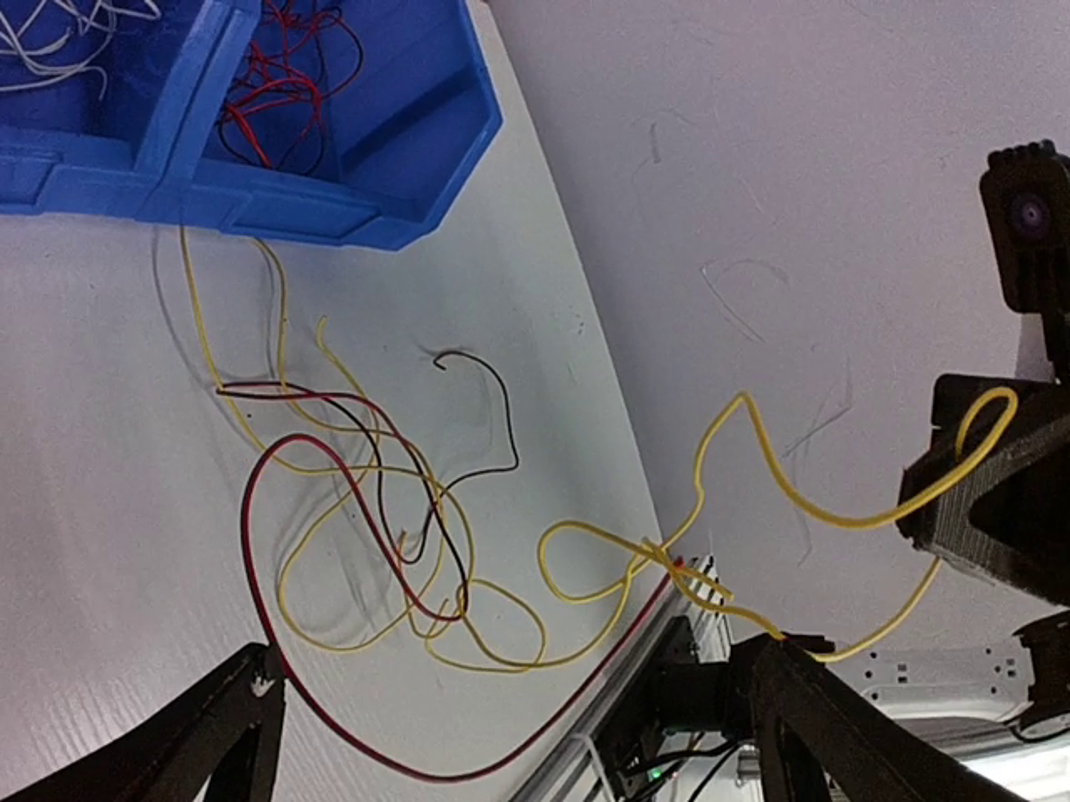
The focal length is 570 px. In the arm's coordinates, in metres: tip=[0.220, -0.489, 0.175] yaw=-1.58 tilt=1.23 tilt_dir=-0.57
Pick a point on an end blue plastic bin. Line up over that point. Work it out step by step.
End blue plastic bin: pixel (87, 151)
Where the gripper would land: (163, 640)
Offset right in the picture ≈ -0.096 m
Offset up in the picture ≈ 0.140 m
Picture right, in the arm's axes = (cos(yaw), sin(yaw)) = (cos(-1.58), sin(-1.58)) = (-0.009, -1.000)
Picture up, in the arm's axes = (-sin(yaw), cos(yaw)) = (1.000, -0.009)
Move = offset right · picture right + offset up · picture up = -0.096 · (-0.009, -1.000) + 0.140 · (1.000, -0.009) = (0.141, 0.095) m
Goal = tip + move = (0.220, -0.489) + (0.141, 0.095) = (0.361, -0.394) m
Distance to move = √(0.141² + 0.095²) = 0.170 m
Already lined up (within 0.02 m)? 0.170 ≥ 0.02, so no
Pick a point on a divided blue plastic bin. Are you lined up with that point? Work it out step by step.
Divided blue plastic bin: pixel (410, 129)
Where the gripper would land: (163, 640)
Offset right in the picture ≈ 0.033 m
Offset up in the picture ≈ 0.260 m
Picture right, in the arm's axes = (cos(yaw), sin(yaw)) = (cos(-1.58), sin(-1.58)) = (-0.009, -1.000)
Picture up, in the arm's axes = (-sin(yaw), cos(yaw)) = (1.000, -0.009)
Move = offset right · picture right + offset up · picture up = 0.033 · (-0.009, -1.000) + 0.260 · (1.000, -0.009) = (0.260, -0.035) m
Goal = tip + move = (0.220, -0.489) + (0.260, -0.035) = (0.480, -0.524) m
Distance to move = √(0.260² + (-0.035)²) = 0.262 m
Lined up (within 0.02 m)? 0.262 ≥ 0.02, so no
